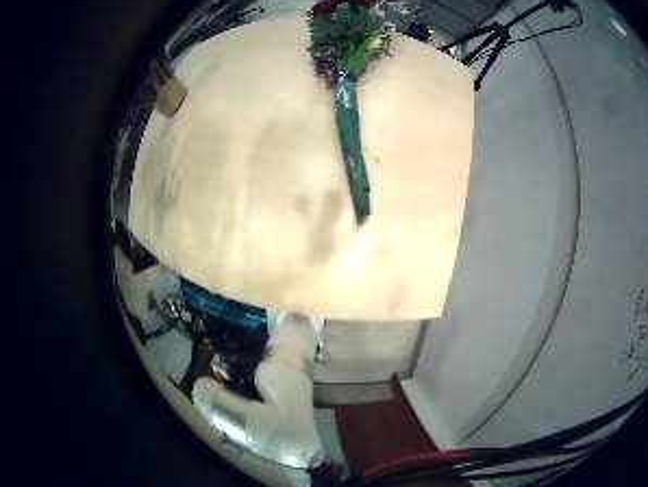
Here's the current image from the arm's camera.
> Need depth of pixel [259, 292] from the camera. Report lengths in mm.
372 millimetres.
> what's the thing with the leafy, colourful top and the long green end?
a bouquet of flowers
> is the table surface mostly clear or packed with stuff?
the table surface is mostly clear.
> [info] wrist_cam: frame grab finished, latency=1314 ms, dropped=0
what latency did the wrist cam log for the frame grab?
the logged latency was 1314 ms.
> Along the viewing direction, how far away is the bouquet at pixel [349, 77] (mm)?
234 millimetres.
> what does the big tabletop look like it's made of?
it looks like it's made of light-coloured wood.
